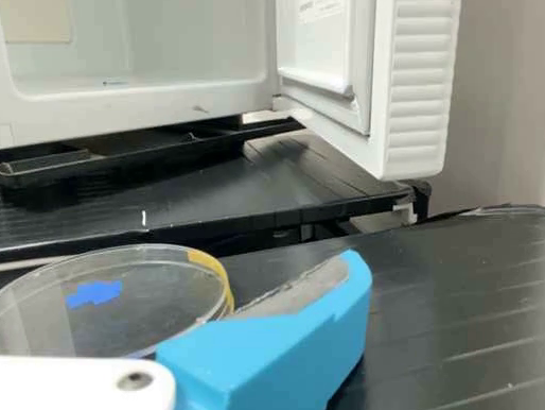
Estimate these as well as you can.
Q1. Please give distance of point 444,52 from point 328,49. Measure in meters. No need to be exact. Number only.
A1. 0.12

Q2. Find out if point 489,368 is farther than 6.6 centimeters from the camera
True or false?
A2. True

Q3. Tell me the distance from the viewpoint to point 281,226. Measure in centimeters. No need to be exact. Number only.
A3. 32

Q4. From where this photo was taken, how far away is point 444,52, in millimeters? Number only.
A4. 227

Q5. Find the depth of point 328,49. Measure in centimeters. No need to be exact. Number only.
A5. 33

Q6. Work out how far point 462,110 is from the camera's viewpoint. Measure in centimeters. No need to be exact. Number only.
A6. 37

